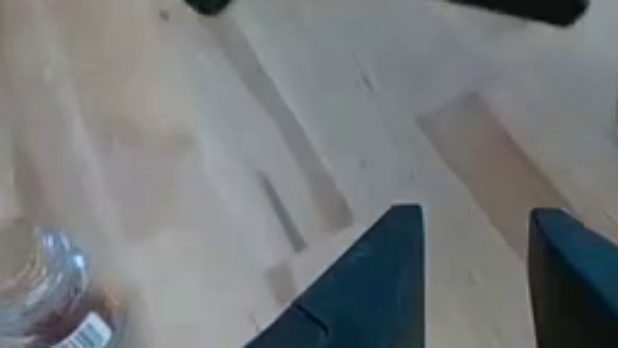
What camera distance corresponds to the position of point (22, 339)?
27.9 centimetres

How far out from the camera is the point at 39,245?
0.27 m

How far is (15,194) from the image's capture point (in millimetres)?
371

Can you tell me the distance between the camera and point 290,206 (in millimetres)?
332

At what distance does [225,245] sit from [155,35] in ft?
0.47

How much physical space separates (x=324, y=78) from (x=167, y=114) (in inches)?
2.99

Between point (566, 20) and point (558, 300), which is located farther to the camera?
point (566, 20)

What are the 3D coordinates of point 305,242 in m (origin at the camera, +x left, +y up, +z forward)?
(0.000, -0.027, 0.319)

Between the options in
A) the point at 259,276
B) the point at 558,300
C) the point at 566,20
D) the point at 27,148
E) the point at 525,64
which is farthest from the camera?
the point at 27,148

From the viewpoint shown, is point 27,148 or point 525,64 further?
point 27,148

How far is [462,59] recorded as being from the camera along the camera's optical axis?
0.36m

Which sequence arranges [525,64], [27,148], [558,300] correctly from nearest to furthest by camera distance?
[558,300] < [525,64] < [27,148]

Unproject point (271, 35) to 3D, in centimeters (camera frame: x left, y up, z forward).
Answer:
(1.8, 7.1, 39.8)

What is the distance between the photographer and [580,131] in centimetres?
31.9

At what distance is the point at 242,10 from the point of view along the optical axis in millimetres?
415

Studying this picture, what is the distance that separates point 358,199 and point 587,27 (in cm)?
13.9

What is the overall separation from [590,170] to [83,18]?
11.15 inches

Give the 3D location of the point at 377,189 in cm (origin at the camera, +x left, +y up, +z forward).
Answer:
(-3.0, -0.6, 32.6)

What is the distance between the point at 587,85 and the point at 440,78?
0.218 feet

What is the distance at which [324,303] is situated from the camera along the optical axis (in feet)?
0.25

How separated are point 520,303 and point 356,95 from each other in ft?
0.41

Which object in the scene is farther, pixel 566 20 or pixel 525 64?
pixel 525 64

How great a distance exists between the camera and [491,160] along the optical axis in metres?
0.32
